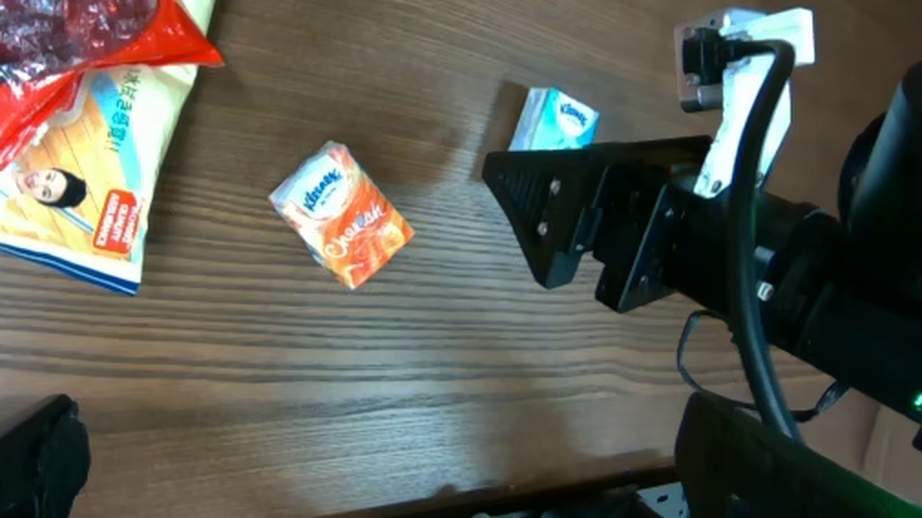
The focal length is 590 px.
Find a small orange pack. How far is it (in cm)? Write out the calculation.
Location: (331, 203)
Edge pixels: (302, 168), (381, 266)
Span in the image = sqrt((381 - 302)**2 + (266 - 168)**2) = 126 px
True span ~ 7.4 cm
Distance from the camera = focal length * true span / span in the image = 590 * 7.4 / 126 = 34.7 cm
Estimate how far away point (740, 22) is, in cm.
23.2
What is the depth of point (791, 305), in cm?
21.9
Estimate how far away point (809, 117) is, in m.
0.575
